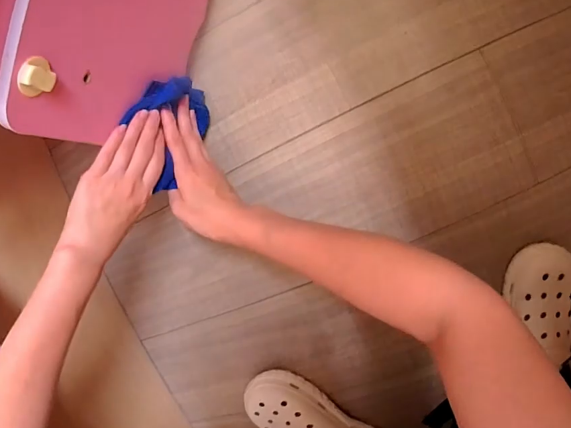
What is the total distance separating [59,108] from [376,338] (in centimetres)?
43.8

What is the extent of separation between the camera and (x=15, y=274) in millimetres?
434

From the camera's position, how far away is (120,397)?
52.0 cm

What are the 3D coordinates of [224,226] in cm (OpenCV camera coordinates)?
(-5.9, 1.2, 39.9)

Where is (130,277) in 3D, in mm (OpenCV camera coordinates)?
(-232, 97, 588)

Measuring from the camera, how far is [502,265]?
453 millimetres

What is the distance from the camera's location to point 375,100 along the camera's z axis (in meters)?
0.446

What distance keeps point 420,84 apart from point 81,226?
0.380m

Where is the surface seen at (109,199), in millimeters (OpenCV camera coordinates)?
(-159, -14, 352)

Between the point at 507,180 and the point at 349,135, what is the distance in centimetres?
19.3

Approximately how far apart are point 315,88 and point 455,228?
0.228 metres

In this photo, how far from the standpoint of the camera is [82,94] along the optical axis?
11.99 inches

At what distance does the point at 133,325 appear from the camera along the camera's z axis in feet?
1.977

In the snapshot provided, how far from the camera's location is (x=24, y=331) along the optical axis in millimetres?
278

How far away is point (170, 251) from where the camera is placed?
22.09 inches

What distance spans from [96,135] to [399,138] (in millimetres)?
317

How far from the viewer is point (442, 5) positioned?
0.396m
